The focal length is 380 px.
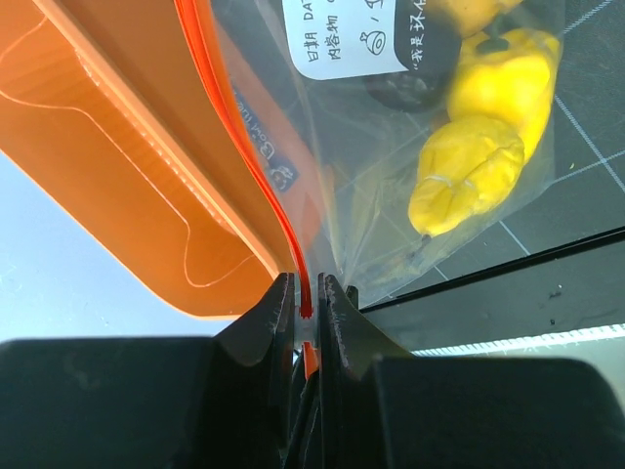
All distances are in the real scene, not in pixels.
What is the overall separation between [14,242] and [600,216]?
93.6cm

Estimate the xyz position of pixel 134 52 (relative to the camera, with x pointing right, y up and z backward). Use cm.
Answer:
(-13.3, 13.5, -28.1)

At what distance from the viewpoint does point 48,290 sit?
74.6 centimetres

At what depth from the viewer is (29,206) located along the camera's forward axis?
2.538ft

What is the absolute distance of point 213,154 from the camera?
0.314m

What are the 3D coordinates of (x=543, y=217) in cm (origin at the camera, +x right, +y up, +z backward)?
(22.4, 1.6, -37.1)

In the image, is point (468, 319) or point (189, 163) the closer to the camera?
point (189, 163)

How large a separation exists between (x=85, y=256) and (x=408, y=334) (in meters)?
0.672

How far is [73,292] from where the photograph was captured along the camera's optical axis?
0.768m

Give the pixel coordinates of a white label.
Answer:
[342, 39]

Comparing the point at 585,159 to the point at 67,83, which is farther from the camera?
the point at 67,83

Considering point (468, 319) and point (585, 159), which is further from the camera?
point (468, 319)

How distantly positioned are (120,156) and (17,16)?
18.0 cm

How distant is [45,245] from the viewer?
76.7 cm

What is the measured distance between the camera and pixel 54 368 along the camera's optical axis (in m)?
0.036

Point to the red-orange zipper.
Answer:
[252,161]

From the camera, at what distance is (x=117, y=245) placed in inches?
19.52

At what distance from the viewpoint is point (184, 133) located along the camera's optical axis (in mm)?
295

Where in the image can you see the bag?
[391, 195]

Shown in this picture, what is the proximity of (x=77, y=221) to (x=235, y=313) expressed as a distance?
230 millimetres
